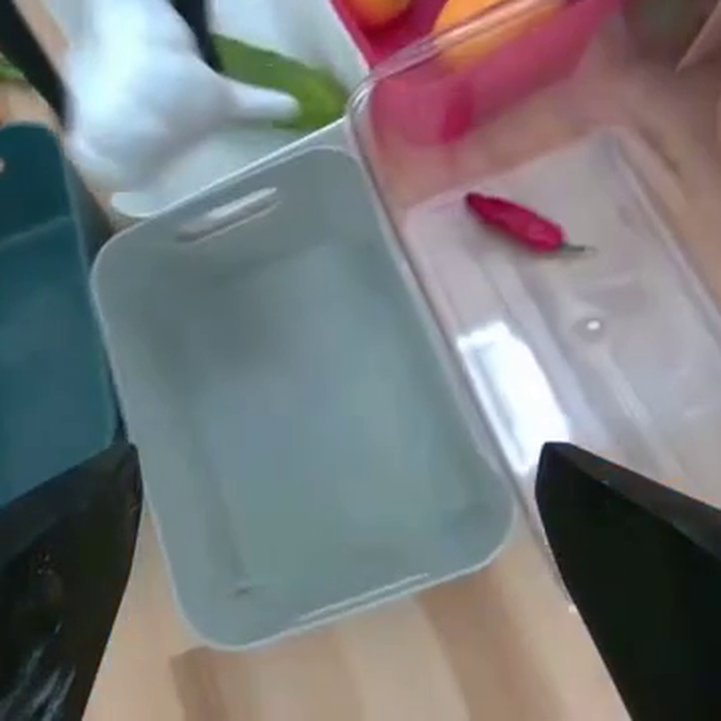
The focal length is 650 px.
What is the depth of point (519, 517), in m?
0.309
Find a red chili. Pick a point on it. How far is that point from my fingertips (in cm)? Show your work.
Where the fingertips would meet: pixel (343, 474), depth ≈ 10.9 cm
Red chili: pixel (537, 233), depth ≈ 33.4 cm
Forward = object depth - fingertip depth = 33.4 - 10.9 = 22.5 cm
Right of the fingertips ≈ 12.2 cm
Down from the fingertips ≈ -8.5 cm
Straight-line distance = √(forward² + right² + down²) = √(22.5² + 12.2² + (-8.5)²) = 27.0 cm
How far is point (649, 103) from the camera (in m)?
0.346
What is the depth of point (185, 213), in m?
0.311
